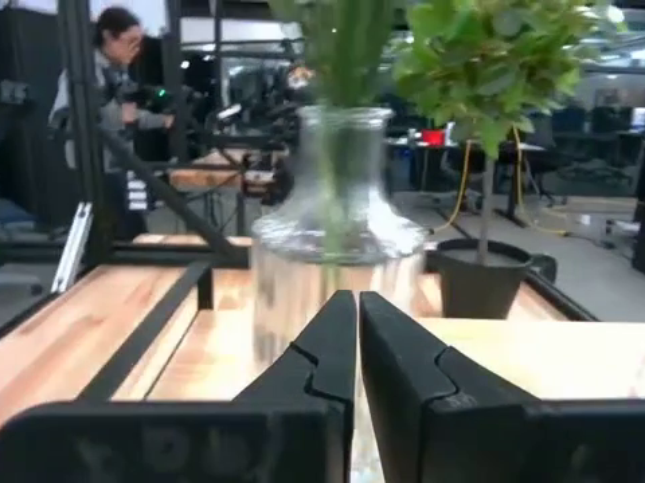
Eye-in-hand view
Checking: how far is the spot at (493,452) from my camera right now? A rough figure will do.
It's about 4 cm away.
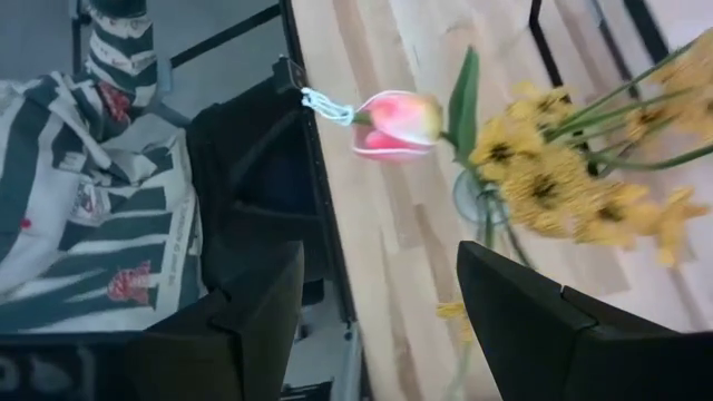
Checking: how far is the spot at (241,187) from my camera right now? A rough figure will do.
It's about 78 cm away.
